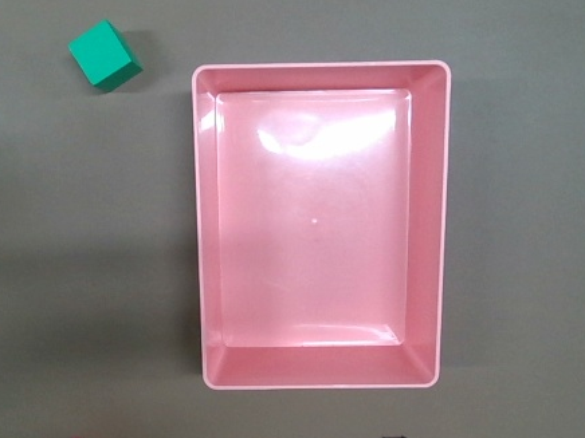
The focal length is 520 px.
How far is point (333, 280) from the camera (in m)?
0.613
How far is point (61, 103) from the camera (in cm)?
58.6
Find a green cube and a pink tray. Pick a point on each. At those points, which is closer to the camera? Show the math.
Green cube: at (103, 54), depth ≈ 53.1 cm
Pink tray: at (321, 160), depth ≈ 58.9 cm
Comparison: 53.1 < 58.9
Answer: green cube
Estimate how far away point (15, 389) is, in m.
0.647
